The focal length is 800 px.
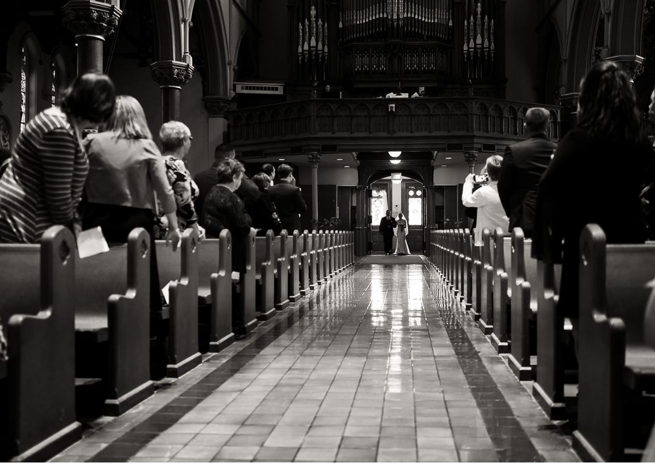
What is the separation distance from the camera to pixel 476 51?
74.1 feet

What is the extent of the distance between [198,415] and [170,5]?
13467 mm

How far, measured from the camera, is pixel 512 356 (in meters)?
5.18

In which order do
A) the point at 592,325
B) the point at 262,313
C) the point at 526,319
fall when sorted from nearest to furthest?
the point at 592,325 < the point at 526,319 < the point at 262,313

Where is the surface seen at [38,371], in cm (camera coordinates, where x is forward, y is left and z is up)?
(300, 108, -51)

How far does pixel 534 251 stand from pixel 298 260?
6.16m

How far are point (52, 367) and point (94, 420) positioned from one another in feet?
2.17

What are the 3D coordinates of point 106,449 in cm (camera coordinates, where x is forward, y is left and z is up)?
(324, 89, -86)

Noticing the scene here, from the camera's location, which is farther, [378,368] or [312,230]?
[312,230]

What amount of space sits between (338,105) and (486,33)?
18.1 ft

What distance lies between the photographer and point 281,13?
2409 cm

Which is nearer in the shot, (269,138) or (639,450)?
(639,450)

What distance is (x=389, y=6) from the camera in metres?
22.4

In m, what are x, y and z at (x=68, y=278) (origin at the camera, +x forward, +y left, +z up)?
(3.27, 1.05, -0.18)

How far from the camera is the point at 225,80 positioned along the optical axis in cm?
2089

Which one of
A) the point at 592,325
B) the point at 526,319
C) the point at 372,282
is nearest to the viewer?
the point at 592,325

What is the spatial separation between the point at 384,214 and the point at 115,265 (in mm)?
25349

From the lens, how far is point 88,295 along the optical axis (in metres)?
4.15

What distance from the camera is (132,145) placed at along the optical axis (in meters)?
4.27

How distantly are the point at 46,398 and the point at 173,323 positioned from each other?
1.63m

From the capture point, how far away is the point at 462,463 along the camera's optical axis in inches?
106

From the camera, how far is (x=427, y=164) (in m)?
24.1
